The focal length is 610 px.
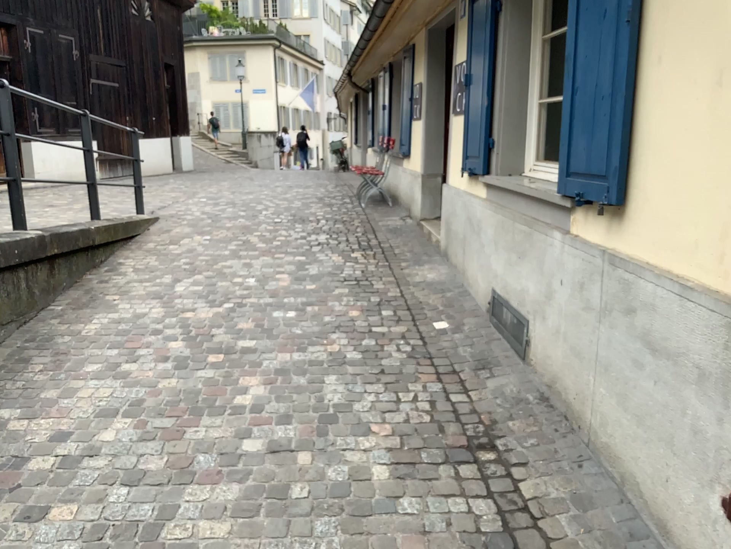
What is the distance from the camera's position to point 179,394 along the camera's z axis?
9.98 feet

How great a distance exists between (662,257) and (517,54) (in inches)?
89.6

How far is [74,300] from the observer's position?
4.39 metres

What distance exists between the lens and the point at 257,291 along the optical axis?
15.2 ft

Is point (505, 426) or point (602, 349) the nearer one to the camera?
point (602, 349)

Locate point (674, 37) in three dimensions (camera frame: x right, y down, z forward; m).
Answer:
(0.98, -0.74, 1.90)

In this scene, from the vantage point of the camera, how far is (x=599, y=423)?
94.2 inches

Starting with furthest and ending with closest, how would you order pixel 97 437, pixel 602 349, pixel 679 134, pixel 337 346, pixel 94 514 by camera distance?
pixel 337 346, pixel 97 437, pixel 602 349, pixel 94 514, pixel 679 134

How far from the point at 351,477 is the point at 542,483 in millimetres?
736

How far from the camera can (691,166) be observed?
1.80 meters

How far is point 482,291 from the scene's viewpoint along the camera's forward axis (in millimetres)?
4148

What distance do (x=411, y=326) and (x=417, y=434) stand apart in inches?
52.5

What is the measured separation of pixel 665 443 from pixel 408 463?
3.21 feet

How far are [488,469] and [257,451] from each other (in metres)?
0.96

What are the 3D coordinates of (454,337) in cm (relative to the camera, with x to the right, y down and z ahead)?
(58, 39, 376)

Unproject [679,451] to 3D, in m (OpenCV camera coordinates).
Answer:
(0.98, 0.54, 1.86)

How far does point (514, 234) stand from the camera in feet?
11.2

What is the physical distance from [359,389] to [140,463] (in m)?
1.12

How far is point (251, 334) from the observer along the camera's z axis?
3.81 metres

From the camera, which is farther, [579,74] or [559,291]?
[559,291]

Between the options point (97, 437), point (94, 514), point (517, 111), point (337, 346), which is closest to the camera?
point (94, 514)

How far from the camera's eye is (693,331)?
1767 millimetres
